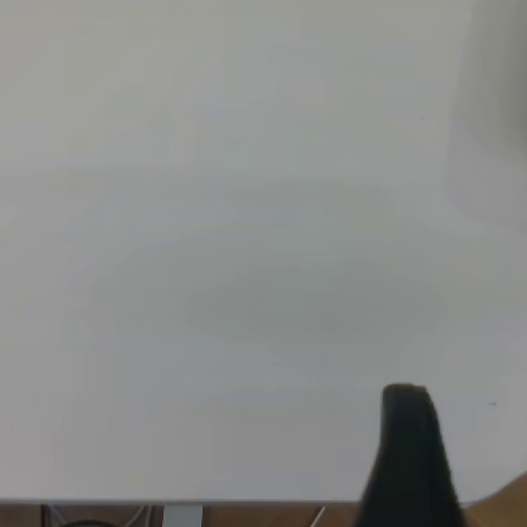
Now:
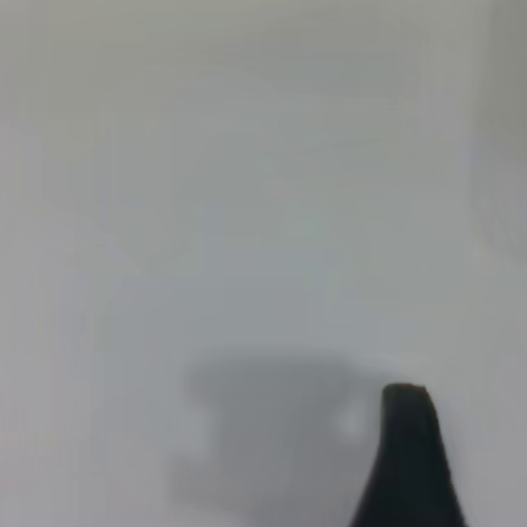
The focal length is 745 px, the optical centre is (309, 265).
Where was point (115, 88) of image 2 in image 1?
[151, 69]
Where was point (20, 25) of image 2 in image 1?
[79, 19]
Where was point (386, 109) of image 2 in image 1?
[377, 103]
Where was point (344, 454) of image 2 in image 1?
[318, 373]
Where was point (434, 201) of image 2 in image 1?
[415, 174]
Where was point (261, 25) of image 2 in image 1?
[279, 37]
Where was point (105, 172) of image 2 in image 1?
[132, 129]
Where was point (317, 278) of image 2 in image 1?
[307, 225]
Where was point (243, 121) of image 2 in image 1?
[256, 102]
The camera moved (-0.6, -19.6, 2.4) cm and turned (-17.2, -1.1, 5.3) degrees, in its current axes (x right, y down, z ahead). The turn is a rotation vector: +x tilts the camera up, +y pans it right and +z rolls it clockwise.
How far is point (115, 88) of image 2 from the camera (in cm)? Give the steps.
Match in image 1: (151, 69)
Lens distortion: small
Corrected for the turn = (151, 69) rotated by (17.2, 1.1, -5.3) degrees = (115, -179)
Parallax in y = -179 - 88 = -267 px
Pixels from centre = -179 - 265 = -444 px
Depth = (focal length · move down - pixels from centre · move ahead) / parallax = (745 · (-19.6) - (-444) · 2.4) / (-267) = (-14602 - (-1065.6)) / (-267) = -13536.4 / (-267) = 50.7 cm
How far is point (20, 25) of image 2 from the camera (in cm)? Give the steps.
Match in image 1: (79, 19)
Lens distortion: small
Corrected for the turn = (79, 19) rotated by (17.2, 1.1, -5.3) degrees = (23, -235)
Parallax in y = -235 - 25 = -260 px
Pixels from centre = -235 - 265 = -500 px
Depth = (focal length · move down - pixels from centre · move ahead) / parallax = (745 · (-19.6) - (-500) · 2.4) / (-260) = (-14602 - (-1200)) / (-260) = -13402 / (-260) = 51.5 cm
